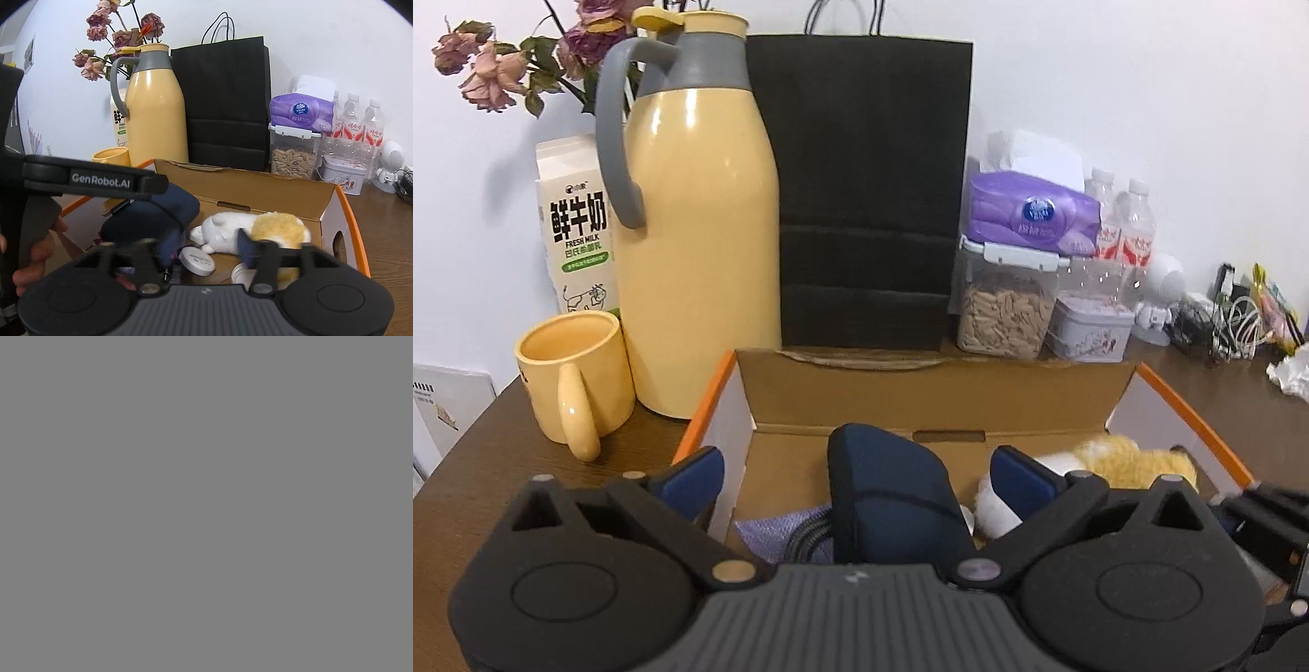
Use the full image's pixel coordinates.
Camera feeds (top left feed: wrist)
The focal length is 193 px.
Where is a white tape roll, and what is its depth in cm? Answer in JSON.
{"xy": [198, 261], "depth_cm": 19.4}
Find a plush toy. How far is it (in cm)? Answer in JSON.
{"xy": [258, 227], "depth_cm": 19.2}
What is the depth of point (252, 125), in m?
0.408
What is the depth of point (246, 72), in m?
0.361
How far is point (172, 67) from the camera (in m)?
0.436
